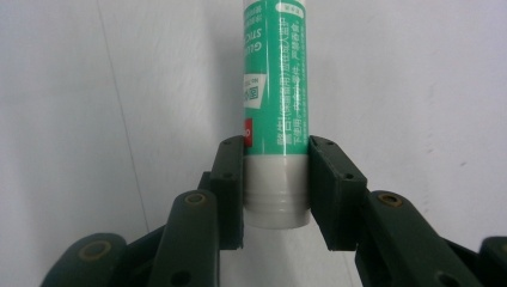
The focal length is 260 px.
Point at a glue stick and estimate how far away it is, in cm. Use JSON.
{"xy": [275, 102], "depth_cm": 8.7}
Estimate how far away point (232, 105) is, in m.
0.142
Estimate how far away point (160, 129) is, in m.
0.135
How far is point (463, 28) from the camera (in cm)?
16.7
